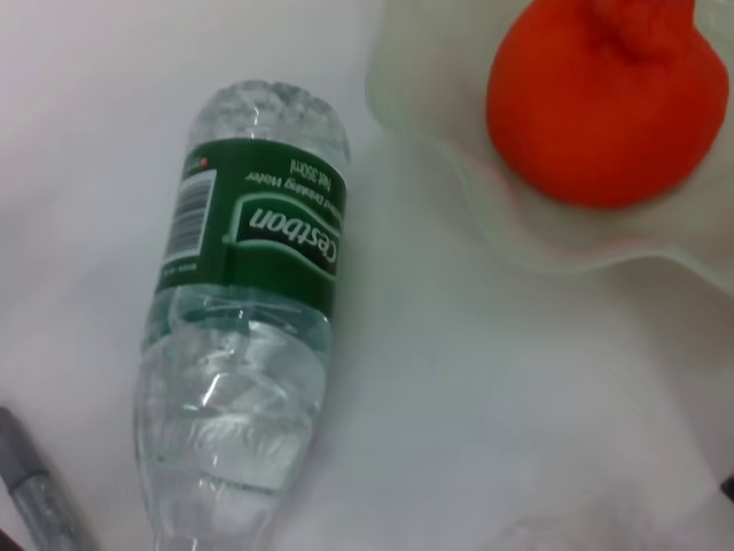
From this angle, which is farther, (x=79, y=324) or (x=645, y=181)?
(x=79, y=324)

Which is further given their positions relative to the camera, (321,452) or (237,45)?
(237,45)

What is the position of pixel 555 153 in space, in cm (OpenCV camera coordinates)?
(6.2, -4.3, 24.0)

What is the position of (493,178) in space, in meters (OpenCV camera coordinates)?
(0.044, -0.036, 0.256)

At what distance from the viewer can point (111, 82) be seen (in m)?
0.332

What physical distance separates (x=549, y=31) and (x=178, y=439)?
0.182 metres

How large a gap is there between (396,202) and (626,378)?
0.110m

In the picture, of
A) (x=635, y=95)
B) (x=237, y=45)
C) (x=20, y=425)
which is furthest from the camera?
(x=237, y=45)

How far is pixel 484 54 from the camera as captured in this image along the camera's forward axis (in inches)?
11.18

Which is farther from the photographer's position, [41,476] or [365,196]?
[365,196]

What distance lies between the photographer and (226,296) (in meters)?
0.209

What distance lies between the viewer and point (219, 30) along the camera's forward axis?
0.337 metres

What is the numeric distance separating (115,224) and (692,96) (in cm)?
22.7

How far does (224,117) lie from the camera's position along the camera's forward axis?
238 mm

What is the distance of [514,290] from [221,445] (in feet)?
0.399

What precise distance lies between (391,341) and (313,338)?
4.7cm

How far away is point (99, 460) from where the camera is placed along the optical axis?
254mm

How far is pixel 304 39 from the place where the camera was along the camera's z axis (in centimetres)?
32.7

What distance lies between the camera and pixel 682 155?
9.35 inches

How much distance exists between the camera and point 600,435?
23.5cm

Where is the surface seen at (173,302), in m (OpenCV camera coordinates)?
(-0.062, 0.008, 0.213)

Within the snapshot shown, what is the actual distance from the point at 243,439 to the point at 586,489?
113 millimetres

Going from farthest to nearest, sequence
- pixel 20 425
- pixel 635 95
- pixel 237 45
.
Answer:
pixel 237 45 → pixel 20 425 → pixel 635 95
